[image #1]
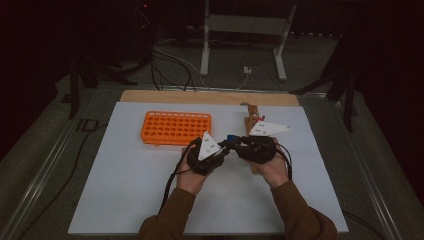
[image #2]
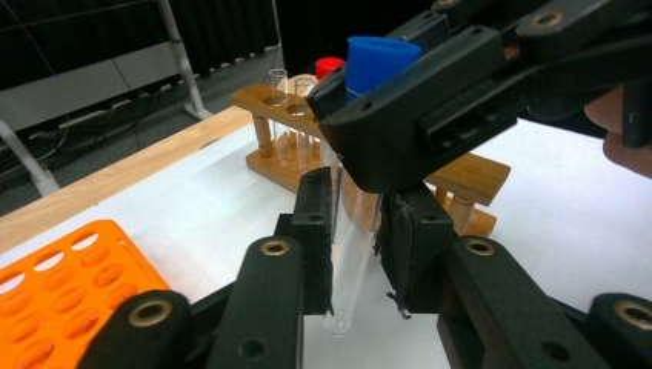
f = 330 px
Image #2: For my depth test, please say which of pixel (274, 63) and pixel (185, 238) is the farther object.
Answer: pixel (274, 63)
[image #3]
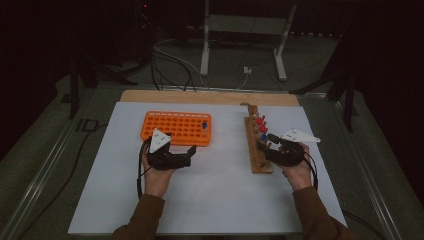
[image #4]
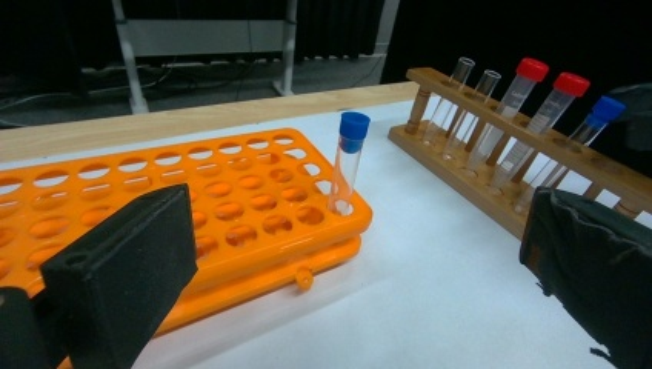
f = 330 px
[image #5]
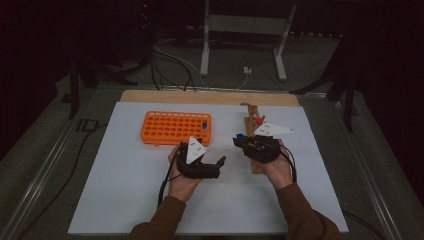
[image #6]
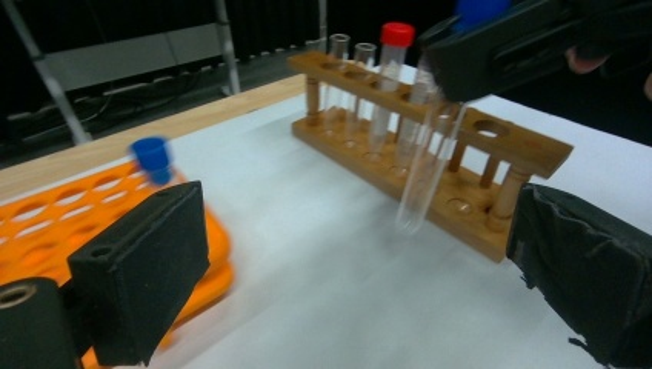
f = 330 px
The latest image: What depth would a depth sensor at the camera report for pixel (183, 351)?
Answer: 190 mm
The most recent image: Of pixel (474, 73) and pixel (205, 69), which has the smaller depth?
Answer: pixel (474, 73)
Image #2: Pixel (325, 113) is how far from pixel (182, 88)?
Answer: 2278 mm
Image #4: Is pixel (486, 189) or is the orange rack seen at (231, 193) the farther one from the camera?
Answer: pixel (486, 189)
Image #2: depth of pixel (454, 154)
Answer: 77 mm
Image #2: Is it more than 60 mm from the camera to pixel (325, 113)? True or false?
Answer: true
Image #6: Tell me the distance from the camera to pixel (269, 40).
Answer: 2294 mm
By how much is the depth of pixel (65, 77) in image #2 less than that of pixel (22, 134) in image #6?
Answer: 230 mm
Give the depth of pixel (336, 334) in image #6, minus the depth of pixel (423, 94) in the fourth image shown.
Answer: -160 mm
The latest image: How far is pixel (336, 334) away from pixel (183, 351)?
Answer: 88 mm
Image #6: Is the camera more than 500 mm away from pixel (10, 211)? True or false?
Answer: false
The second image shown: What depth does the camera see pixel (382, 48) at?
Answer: 74 mm
